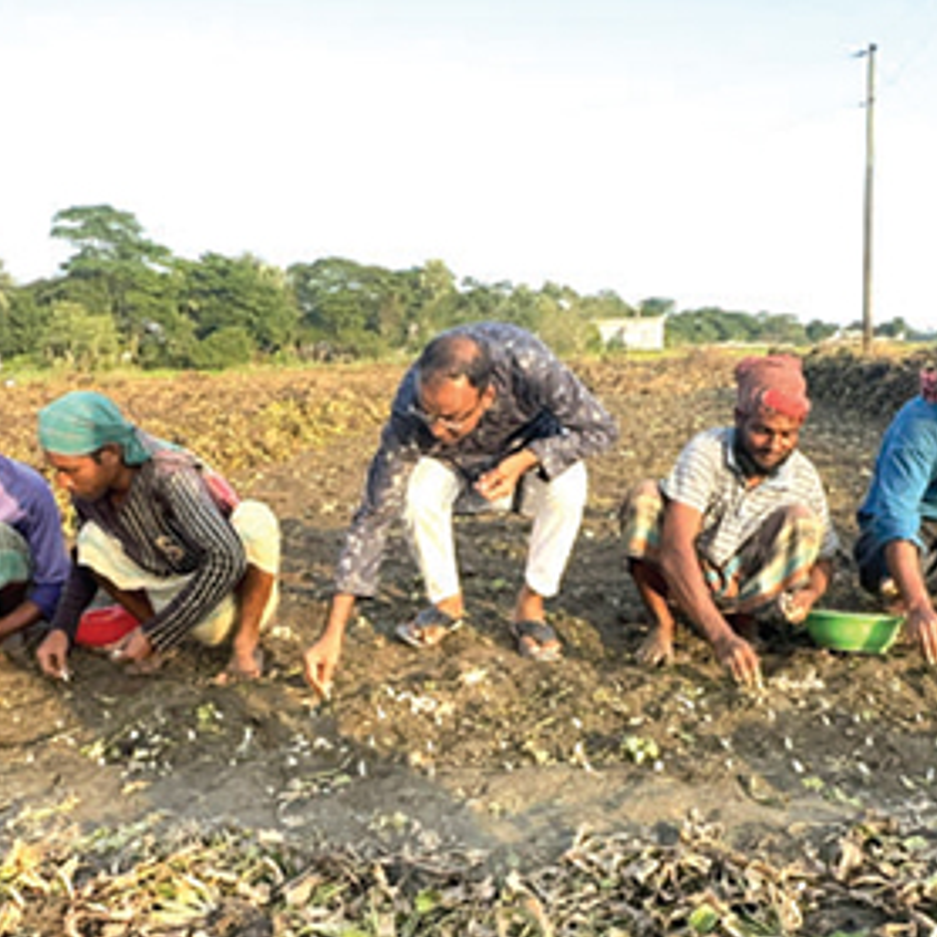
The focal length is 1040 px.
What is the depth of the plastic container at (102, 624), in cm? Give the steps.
Opposite edges: (77, 626), (137, 626)
True size ≈ 22.0 cm
Apparent size = 137 − 77 = 60 px
Distance from the camera = focal length × true size ÷ apparent size = 1040 × 22.0 ÷ 60 = 381.3 cm
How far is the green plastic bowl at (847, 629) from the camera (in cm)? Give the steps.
Opposite edges: (804, 628), (899, 635)
True size ≈ 31.8 cm
Apparent size = √((899 − 804)² + (635 − 628)²) = 95 px
Distance from the camera = focal length × true size ÷ apparent size = 1040 × 31.8 ÷ 95 = 348.1 cm
